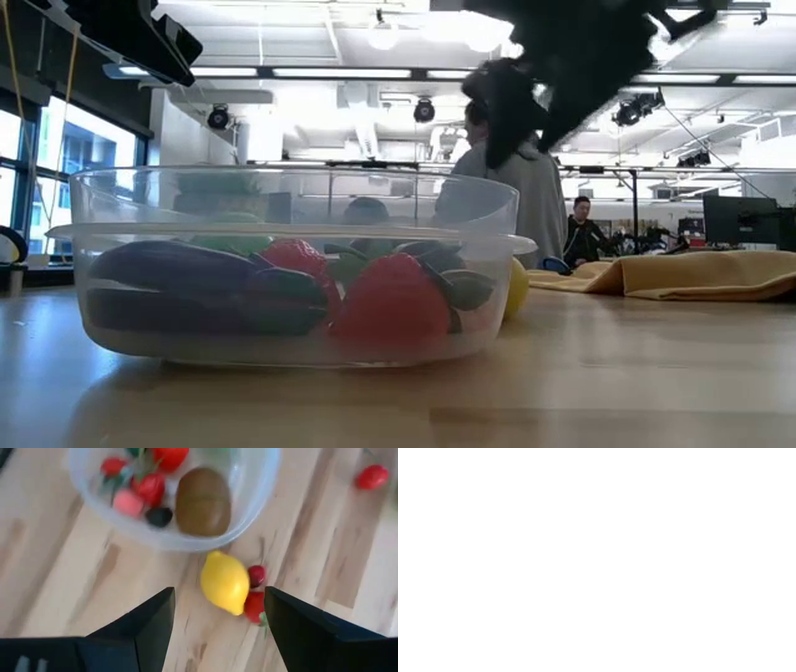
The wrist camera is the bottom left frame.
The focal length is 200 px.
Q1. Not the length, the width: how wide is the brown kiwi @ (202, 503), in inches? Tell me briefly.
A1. A grasp on the brown kiwi @ (202, 503) requires a jaw opening of about 1.8in.

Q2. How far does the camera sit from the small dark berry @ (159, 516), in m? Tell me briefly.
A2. The small dark berry @ (159, 516) is at a depth of 0.188m.

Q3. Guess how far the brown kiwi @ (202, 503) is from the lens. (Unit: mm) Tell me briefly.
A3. From where the picture was taken, the brown kiwi @ (202, 503) is about 164mm away.

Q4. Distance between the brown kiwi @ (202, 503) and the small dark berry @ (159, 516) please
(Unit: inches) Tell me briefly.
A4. Straight-line distance, the brown kiwi @ (202, 503) to the small dark berry @ (159, 516): 1.9in.

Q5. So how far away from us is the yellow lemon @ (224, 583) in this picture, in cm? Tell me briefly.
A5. In camera coordinates, the yellow lemon @ (224, 583) has a depth of 16.9cm.

